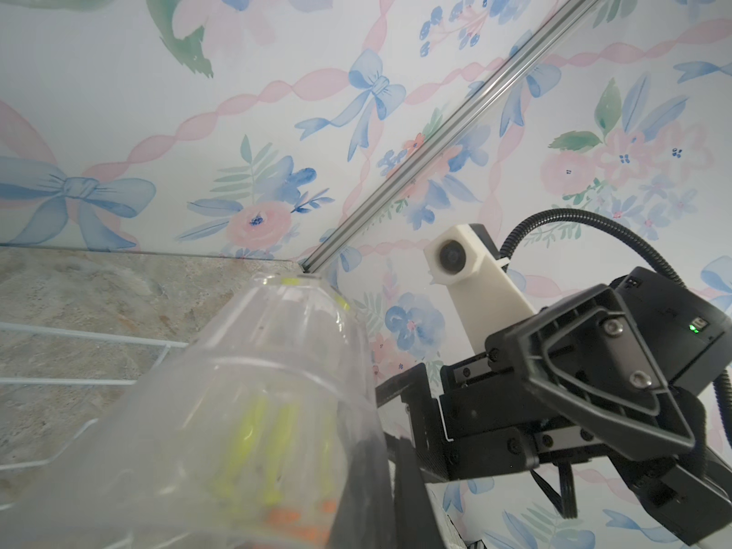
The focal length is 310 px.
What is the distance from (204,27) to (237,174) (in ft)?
0.613

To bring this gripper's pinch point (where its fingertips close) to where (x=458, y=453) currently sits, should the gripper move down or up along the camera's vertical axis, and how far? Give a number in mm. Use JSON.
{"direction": "down", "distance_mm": 45}

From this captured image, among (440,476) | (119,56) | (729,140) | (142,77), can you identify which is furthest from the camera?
(729,140)

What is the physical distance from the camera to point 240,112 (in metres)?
0.395

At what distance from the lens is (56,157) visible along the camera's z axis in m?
0.319

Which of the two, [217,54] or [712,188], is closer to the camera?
[217,54]

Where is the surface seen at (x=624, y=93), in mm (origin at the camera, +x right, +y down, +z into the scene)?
(488, -318, 562)

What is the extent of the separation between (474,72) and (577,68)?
205 mm

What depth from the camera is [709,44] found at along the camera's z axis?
50.9cm

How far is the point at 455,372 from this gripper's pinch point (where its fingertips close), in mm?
98

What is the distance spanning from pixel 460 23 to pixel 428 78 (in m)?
0.083

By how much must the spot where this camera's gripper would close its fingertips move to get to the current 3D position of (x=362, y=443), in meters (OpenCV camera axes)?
(-0.005, -0.002, 0.006)

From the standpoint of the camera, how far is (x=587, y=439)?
136 millimetres

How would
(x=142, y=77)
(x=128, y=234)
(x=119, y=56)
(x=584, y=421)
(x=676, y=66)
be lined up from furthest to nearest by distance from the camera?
(x=676, y=66) → (x=128, y=234) → (x=142, y=77) → (x=119, y=56) → (x=584, y=421)

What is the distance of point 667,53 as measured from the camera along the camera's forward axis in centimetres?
53.4

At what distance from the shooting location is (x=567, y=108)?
60.4 cm

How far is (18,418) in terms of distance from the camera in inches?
10.50

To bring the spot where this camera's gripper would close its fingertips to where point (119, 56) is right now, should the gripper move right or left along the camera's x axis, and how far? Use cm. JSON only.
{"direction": "left", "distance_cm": 22.1}

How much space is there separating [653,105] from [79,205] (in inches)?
35.24

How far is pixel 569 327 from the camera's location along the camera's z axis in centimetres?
11.5

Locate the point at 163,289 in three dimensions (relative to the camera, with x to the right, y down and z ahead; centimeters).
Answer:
(-28.3, 2.0, 44.6)

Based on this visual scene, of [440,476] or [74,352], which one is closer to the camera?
[440,476]

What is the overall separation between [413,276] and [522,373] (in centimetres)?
64.2

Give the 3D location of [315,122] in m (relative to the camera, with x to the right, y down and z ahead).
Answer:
(-0.075, -0.216, 0.478)

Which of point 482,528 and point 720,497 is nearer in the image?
point 720,497

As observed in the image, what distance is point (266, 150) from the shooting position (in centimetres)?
46.5

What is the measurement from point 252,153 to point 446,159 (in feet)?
1.446
